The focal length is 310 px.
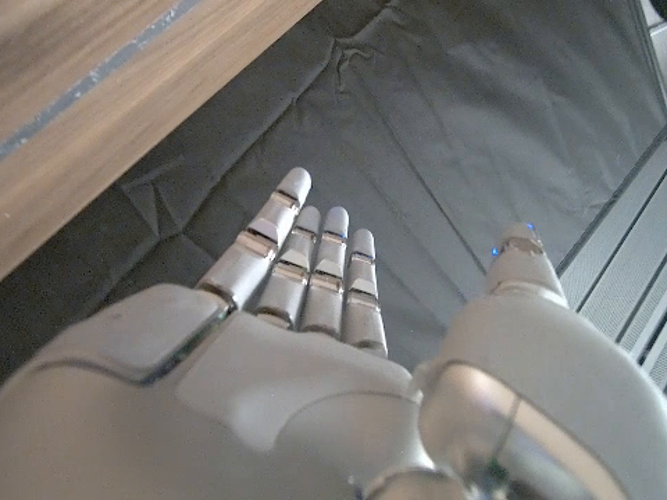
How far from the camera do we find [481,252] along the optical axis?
2.428ft

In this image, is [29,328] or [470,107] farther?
[470,107]

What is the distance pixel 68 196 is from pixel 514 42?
33.93 inches

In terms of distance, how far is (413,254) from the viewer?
67.1 cm

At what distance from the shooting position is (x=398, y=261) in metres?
0.659

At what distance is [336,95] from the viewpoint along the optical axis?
0.564 metres

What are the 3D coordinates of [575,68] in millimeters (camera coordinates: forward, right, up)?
(764, 612, 422)

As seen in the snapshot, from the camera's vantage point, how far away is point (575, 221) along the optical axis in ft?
2.784

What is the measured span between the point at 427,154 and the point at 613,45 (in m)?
0.649

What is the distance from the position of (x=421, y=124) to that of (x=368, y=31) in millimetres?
184

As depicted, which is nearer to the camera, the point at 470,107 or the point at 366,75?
the point at 366,75

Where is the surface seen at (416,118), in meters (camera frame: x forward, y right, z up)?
(0.626, 0.169, 0.245)

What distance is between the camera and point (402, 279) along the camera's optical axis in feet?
2.196

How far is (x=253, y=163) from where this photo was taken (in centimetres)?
53.1

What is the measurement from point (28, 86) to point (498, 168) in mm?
783

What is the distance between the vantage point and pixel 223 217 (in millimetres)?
526

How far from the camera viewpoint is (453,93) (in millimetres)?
649

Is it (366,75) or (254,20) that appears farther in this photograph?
(366,75)

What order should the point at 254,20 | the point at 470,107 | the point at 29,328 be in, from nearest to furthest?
the point at 254,20 → the point at 29,328 → the point at 470,107

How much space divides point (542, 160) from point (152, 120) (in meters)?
0.844

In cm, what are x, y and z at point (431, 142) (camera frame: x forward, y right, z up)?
(64.6, 20.7, 20.8)

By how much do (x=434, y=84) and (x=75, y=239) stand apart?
26.34 inches

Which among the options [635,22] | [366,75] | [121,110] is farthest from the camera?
[635,22]
